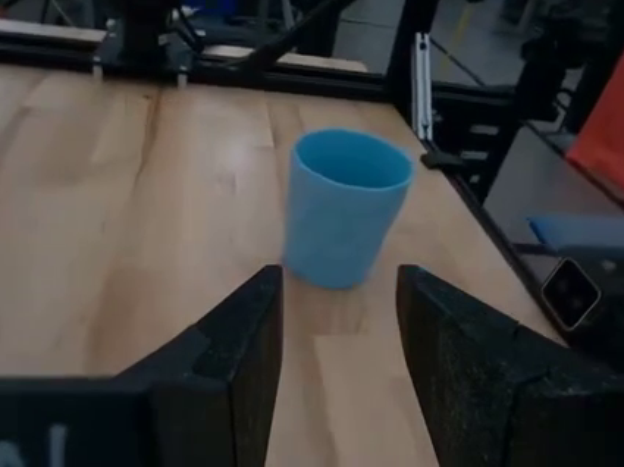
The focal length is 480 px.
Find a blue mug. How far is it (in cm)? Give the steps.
Pixel: (350, 171)
Opposite edges: (313, 282), (362, 134)
Apparent size = √((362 − 313)² + (282 − 134)²) = 156 px
Actual size ≈ 12.1 cm
Depth = focal length × actual size / apparent size = 480 × 12.1 / 156 = 37.2 cm
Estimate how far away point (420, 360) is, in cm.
9.0
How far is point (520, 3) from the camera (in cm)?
477.6
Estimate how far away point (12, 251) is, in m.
0.340
